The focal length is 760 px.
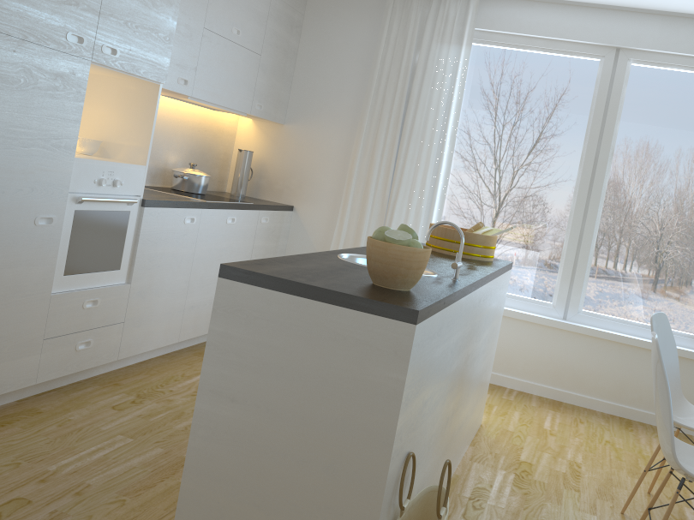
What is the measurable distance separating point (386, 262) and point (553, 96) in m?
3.45

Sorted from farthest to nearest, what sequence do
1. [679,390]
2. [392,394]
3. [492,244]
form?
[492,244], [679,390], [392,394]

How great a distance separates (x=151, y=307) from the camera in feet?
13.8

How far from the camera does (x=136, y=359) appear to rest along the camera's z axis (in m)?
4.37

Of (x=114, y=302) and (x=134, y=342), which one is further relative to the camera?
(x=134, y=342)

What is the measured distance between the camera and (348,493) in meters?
2.13

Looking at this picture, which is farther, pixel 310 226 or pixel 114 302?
pixel 310 226

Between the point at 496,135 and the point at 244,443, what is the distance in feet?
12.3

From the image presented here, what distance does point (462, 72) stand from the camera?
533 centimetres

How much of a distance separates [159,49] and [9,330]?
1509 millimetres

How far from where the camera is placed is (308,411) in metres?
2.15

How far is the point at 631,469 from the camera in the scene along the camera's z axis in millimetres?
4107

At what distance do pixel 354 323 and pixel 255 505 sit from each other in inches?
23.8

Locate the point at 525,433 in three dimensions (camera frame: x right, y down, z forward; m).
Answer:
(1.02, 0.99, 4.38)

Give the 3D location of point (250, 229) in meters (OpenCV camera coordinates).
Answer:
(-0.66, -0.21, 5.18)

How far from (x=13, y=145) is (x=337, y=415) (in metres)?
1.77

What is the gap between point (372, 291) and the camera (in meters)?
2.22

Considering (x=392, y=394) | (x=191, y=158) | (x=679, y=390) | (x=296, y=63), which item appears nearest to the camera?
(x=392, y=394)

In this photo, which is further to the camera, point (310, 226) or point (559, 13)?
point (310, 226)

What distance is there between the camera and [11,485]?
8.91 feet

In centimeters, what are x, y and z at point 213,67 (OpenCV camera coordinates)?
(-82, -119, 464)

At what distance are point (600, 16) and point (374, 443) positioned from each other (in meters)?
4.01

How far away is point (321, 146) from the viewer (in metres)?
5.72
